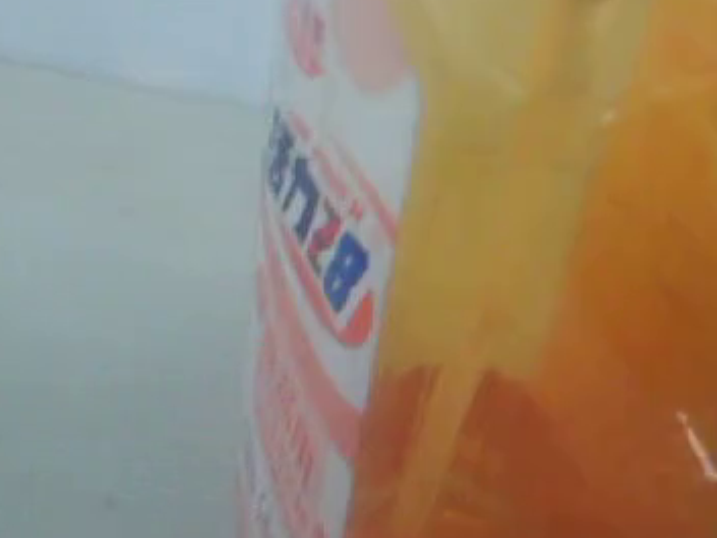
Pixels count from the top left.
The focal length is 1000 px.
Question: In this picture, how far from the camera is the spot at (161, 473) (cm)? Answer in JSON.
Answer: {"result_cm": 29.6}

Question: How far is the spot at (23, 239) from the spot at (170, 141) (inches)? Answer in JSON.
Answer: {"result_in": 3.6}

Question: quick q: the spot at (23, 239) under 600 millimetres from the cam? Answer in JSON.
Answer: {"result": true}

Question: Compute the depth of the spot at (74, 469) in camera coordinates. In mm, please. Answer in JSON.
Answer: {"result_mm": 294}

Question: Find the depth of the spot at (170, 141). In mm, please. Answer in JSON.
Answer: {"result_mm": 445}

